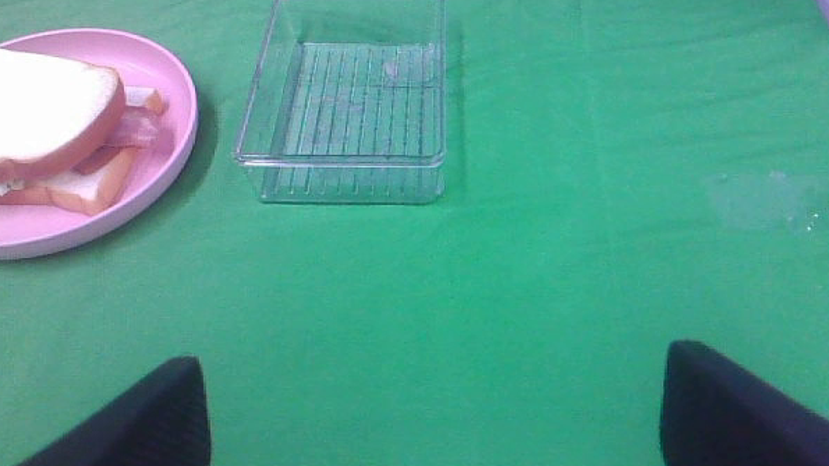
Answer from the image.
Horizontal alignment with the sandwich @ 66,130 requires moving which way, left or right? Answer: Confirmed: left.
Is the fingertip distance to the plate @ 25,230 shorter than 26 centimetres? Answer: No.
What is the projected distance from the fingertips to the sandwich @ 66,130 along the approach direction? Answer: Roughly 32.7 centimetres ahead of the tips.
